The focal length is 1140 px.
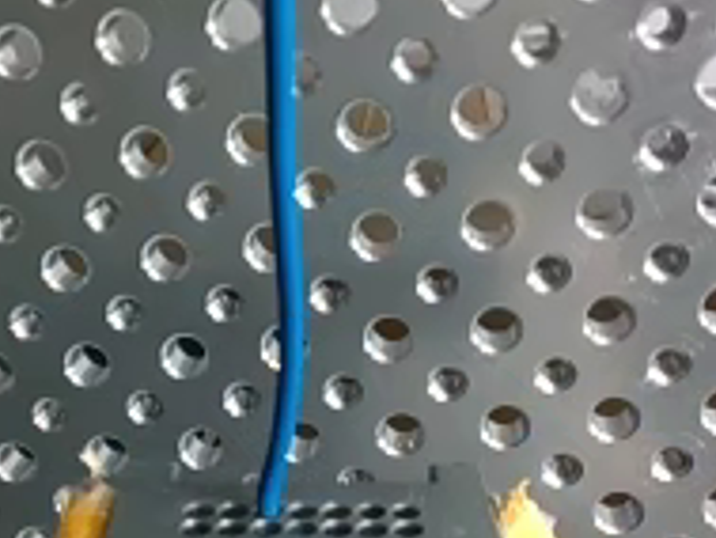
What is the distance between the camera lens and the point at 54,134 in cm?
20.8

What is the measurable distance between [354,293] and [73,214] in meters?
0.06

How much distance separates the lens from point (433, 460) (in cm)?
22.3

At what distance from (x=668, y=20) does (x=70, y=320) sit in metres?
0.12

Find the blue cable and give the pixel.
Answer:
[282, 267]

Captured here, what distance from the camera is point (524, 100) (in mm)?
201

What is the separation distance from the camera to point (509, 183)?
0.674ft

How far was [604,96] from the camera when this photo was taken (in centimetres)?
20.2

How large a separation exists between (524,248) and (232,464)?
7.2 cm

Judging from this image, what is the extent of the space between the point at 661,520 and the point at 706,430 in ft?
0.07

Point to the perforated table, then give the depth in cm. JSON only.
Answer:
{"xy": [706, 267], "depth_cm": 20.7}

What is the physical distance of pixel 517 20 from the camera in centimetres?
19.7

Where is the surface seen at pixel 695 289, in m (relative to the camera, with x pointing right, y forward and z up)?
(0.060, 0.209, -0.004)

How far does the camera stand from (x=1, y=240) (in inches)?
8.48

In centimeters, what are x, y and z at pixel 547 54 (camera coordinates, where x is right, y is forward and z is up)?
(3.2, 20.1, 3.6)

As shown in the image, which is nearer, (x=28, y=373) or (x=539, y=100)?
(x=539, y=100)

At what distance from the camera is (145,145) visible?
0.21 metres
